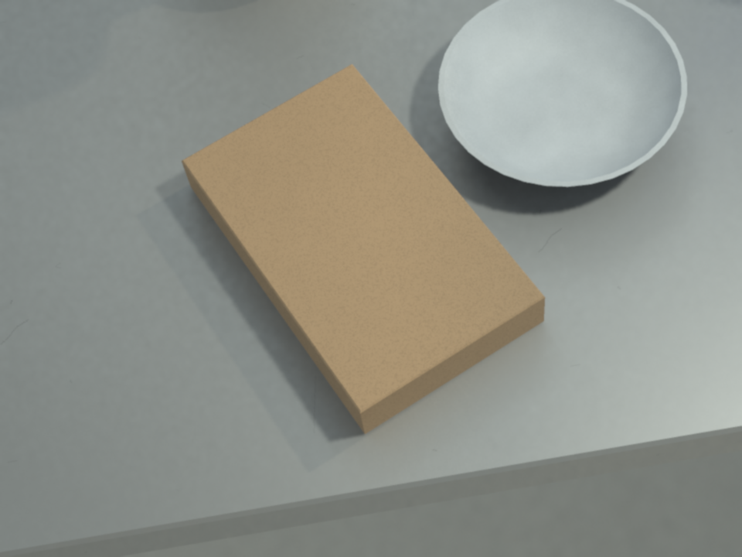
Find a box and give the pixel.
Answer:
(363, 246)

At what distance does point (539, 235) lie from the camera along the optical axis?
730mm

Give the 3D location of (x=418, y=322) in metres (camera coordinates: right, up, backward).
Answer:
(0.023, -0.021, -0.681)

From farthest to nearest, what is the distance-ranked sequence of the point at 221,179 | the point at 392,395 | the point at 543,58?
the point at 543,58, the point at 221,179, the point at 392,395

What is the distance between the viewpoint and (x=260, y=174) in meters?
0.73

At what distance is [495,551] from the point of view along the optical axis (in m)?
1.45

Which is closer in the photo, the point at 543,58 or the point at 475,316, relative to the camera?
the point at 475,316

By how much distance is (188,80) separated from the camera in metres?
0.80

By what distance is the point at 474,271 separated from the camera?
2.270ft

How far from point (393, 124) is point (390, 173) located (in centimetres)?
3.1

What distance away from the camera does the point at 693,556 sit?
56.17 inches

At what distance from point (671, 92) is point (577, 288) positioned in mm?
121

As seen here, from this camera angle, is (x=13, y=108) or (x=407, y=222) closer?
(x=407, y=222)

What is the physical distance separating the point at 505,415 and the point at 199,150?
0.21 metres

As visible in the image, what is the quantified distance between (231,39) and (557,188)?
21.2 cm

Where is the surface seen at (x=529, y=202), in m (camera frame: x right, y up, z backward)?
(0.083, 0.040, -0.740)

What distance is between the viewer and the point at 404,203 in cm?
71.5

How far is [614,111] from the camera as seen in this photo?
0.76m
